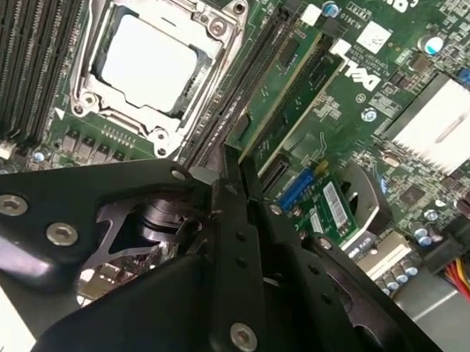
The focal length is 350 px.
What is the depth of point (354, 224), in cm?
15.8
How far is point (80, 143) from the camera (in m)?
0.222
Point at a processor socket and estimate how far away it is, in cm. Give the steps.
Location: (158, 50)
Edges: (79, 47), (219, 82)
Apparent span = √((219 − 79)² + (82 − 47)²) = 144 px
Real span ≈ 7.8 cm
Depth = focal length × real span ÷ apparent span = 350 × 7.8 ÷ 144 = 19.0 cm
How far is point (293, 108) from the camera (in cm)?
18.5
